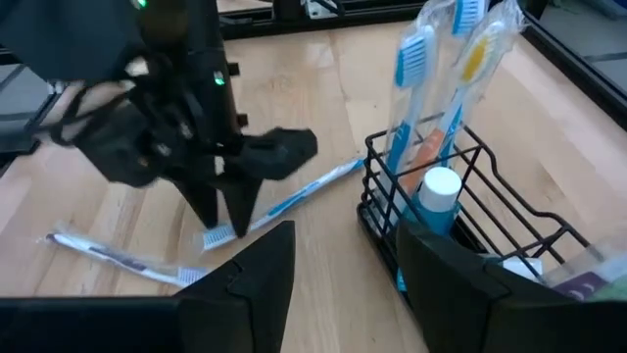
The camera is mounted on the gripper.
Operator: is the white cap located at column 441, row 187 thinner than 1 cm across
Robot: No
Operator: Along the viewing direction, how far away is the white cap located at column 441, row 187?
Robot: 0.195 m
